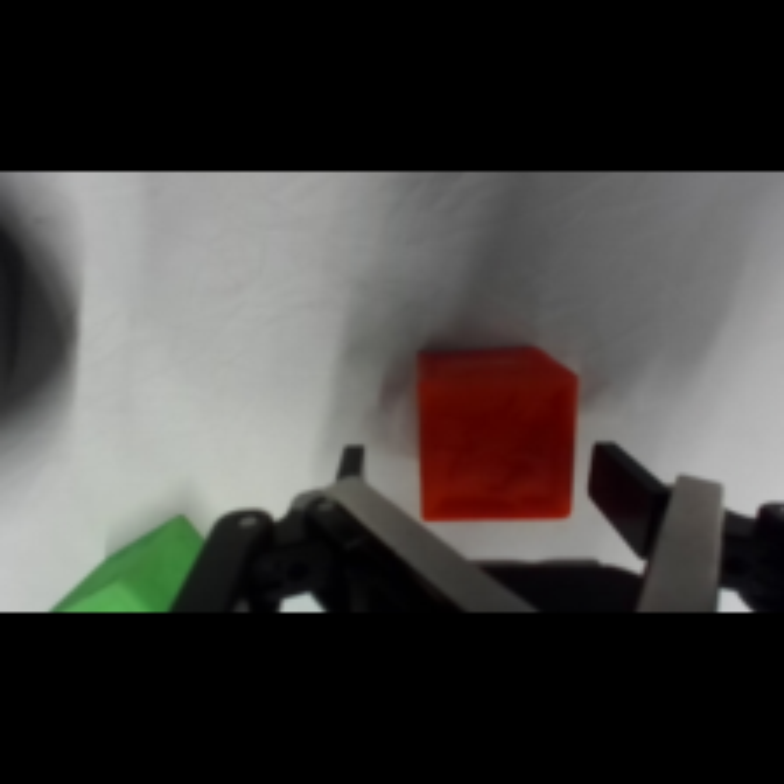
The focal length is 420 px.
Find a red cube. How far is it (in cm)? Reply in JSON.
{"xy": [495, 428], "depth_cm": 14.7}
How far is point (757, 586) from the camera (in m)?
0.097
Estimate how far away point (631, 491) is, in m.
0.123
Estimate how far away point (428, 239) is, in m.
0.178
